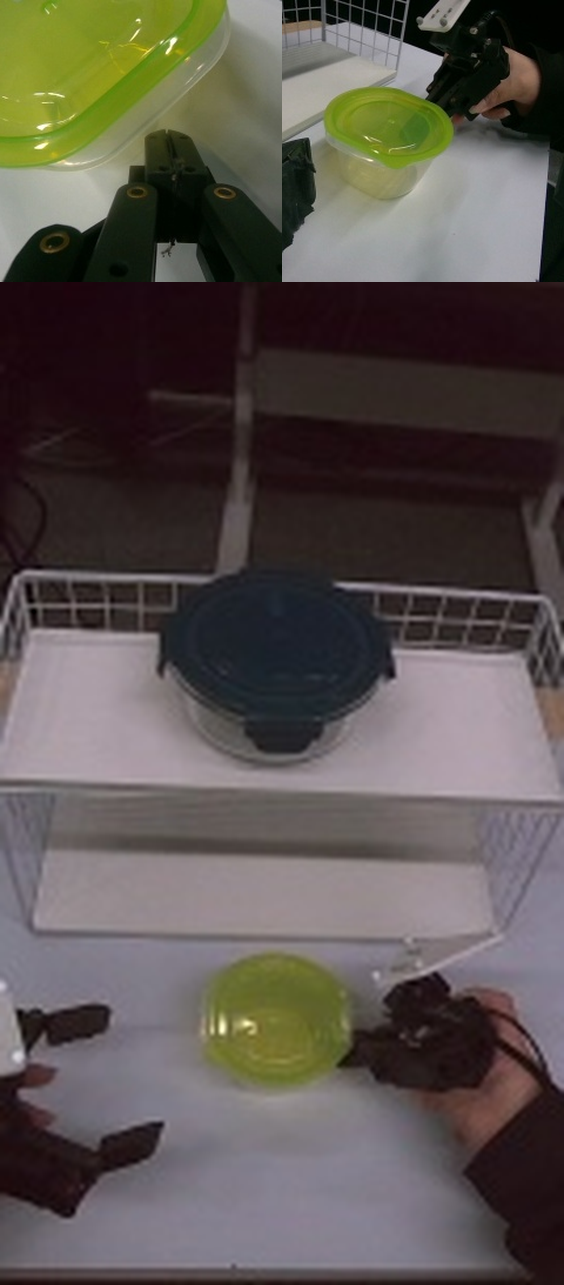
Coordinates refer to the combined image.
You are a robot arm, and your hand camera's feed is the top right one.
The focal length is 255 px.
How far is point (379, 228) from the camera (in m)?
0.20
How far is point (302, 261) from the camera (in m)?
0.17
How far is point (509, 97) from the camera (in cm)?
28.0
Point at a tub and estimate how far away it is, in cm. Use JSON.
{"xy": [389, 133], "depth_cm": 23.5}
